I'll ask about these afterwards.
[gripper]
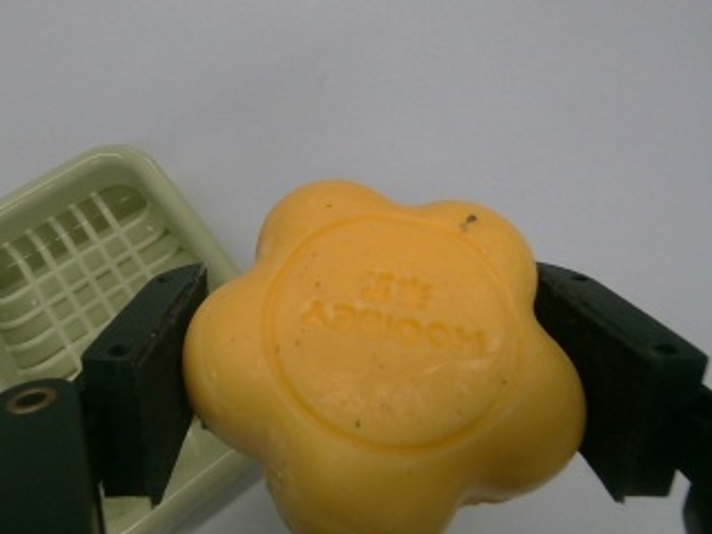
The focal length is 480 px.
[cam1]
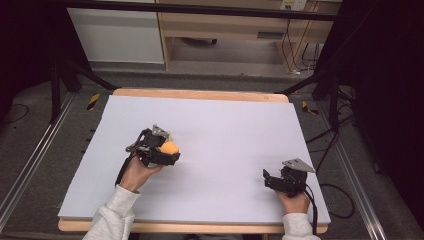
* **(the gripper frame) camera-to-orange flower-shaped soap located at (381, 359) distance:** 6.5 centimetres
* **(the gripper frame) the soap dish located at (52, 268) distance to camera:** 16.4 centimetres
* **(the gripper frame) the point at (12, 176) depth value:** 19.2 centimetres
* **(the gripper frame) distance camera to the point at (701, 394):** 6.9 centimetres
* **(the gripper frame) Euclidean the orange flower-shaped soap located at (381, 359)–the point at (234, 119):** 18.1 centimetres
